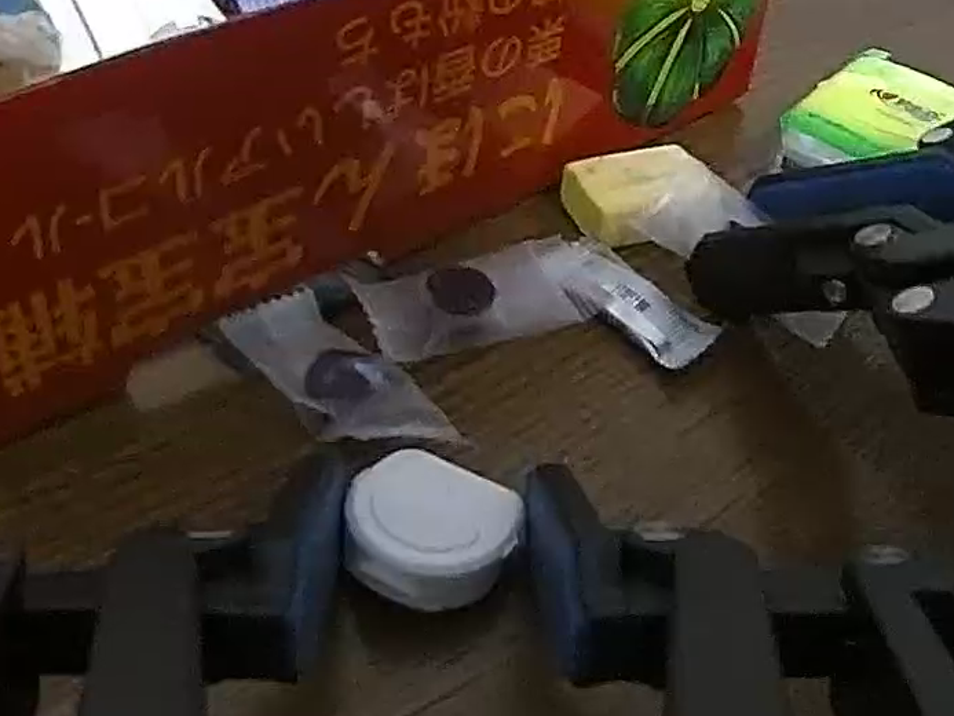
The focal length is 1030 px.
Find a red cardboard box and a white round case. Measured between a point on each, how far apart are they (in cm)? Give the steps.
Red cardboard box: pixel (310, 196), depth ≈ 19.1 cm
White round case: pixel (430, 533), depth ≈ 14.6 cm
Gap across the image ≈ 5.6 cm
Depth gap = 19.1 − 14.6 = 4.5 cm
Distance = √(gap across the image² + depth gap²) = √(5.6² + 4.5²) = 7.2 cm
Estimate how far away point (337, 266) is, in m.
0.208
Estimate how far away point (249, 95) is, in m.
0.169
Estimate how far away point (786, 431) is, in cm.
18.9
